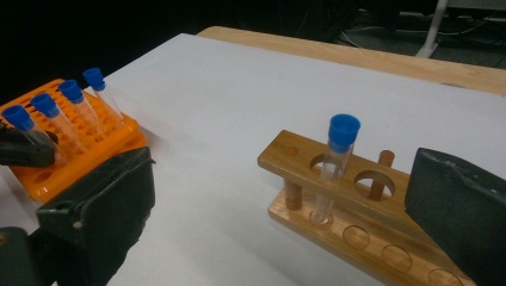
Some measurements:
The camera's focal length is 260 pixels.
The blue cap at <345, 124> vs the blue-capped tube at <44, 104>, which is nearer the lens?
Answer:
The closer one is the blue cap.
How much distance lies between the blue-capped tube at <44, 104> and the varnished wooden rack at <371, 235>, point to point?
Answer:
Looks like 11.9 inches.
What is the length of the blue cap at <345, 124> at its widest or tallest, whichever is longer?
Answer:
Around 0.9 inches long.
Camera-to-varnished wooden rack range?
Answer:
7.9 inches, roughly.
Width across the blue cap at <345, 124>, please.
Answer:
Roughly 0.5 inches.
